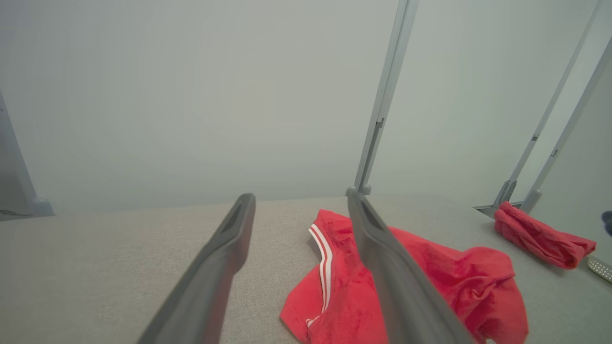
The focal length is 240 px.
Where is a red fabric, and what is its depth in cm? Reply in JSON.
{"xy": [560, 247], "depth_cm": 37.2}
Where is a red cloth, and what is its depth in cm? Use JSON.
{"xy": [330, 314], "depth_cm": 21.6}
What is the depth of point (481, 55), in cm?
82.0
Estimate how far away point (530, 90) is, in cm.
98.4
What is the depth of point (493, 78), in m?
0.89
